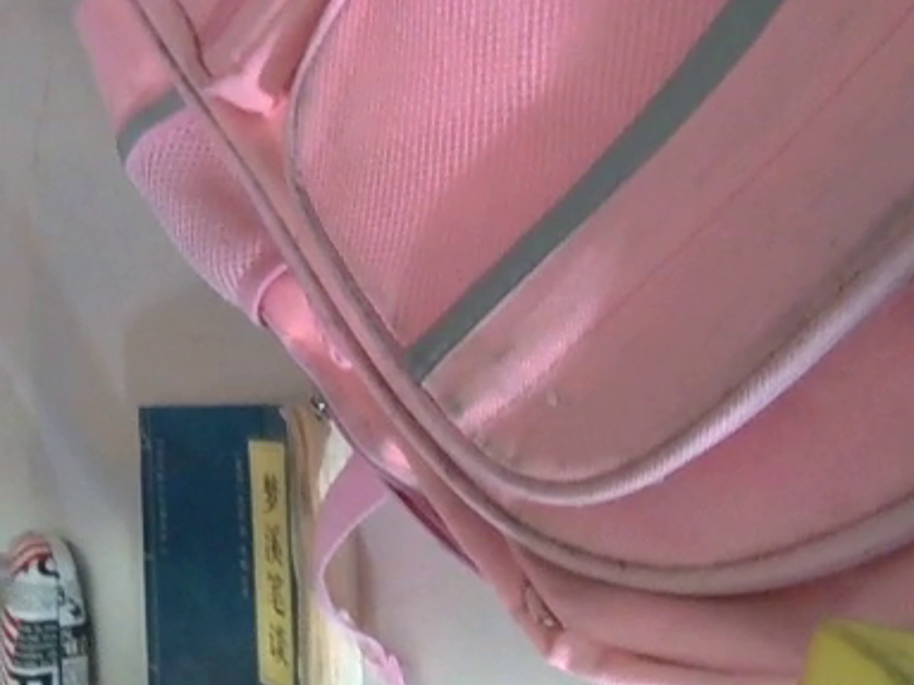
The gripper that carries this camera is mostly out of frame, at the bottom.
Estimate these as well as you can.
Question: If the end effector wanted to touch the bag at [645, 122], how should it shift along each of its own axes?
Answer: Right by 5.1 cm, up by 2.8 cm, forward by 10.9 cm.

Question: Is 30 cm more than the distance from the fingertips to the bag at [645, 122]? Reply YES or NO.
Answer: YES.

